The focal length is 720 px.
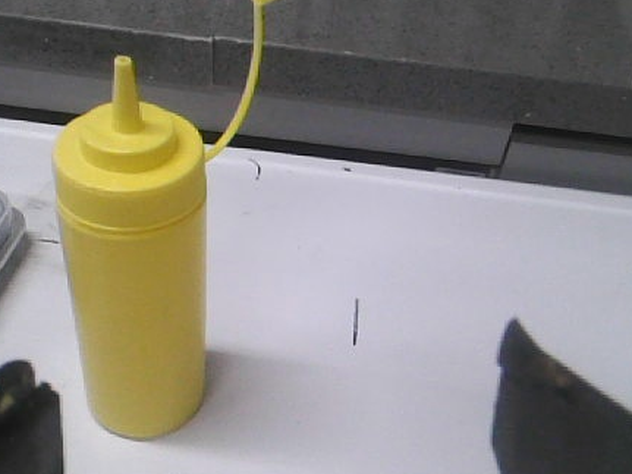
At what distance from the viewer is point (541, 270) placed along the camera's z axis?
500 mm

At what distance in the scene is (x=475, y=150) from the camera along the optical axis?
0.567 m

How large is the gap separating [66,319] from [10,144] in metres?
0.195

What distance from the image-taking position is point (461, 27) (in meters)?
0.553

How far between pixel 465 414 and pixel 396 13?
311mm

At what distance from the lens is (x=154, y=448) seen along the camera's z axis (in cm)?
36.7

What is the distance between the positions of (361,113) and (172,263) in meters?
0.298

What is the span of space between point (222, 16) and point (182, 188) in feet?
0.968

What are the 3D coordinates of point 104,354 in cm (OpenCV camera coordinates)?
(-9.7, 5.4, 32.7)

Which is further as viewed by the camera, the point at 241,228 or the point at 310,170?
the point at 310,170

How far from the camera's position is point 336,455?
377 millimetres

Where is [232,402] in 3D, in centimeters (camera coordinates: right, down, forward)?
(-4.5, 9.0, 39.3)

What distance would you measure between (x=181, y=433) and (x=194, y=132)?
16.7 centimetres

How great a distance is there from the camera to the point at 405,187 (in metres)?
0.556

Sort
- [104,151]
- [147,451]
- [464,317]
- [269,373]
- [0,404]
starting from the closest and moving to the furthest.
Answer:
[0,404], [104,151], [147,451], [269,373], [464,317]

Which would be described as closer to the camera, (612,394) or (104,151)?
(104,151)

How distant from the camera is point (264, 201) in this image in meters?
0.525

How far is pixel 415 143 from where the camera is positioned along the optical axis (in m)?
0.567

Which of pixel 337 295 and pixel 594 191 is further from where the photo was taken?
pixel 594 191

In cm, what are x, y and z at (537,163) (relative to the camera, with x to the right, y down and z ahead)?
(16.9, -5.7, 57.0)

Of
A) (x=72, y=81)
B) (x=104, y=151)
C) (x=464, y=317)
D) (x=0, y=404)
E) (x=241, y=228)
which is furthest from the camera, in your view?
(x=72, y=81)

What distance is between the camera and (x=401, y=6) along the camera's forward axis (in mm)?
572

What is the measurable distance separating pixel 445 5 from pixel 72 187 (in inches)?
15.99
